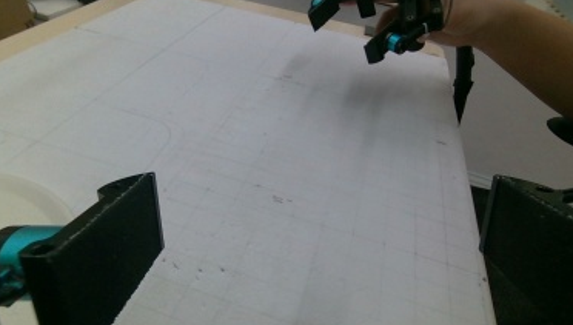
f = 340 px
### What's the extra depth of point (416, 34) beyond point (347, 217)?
44 millimetres

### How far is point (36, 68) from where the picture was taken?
365 millimetres

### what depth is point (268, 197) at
271 millimetres

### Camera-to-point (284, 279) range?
220 millimetres

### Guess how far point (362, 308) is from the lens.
211 millimetres

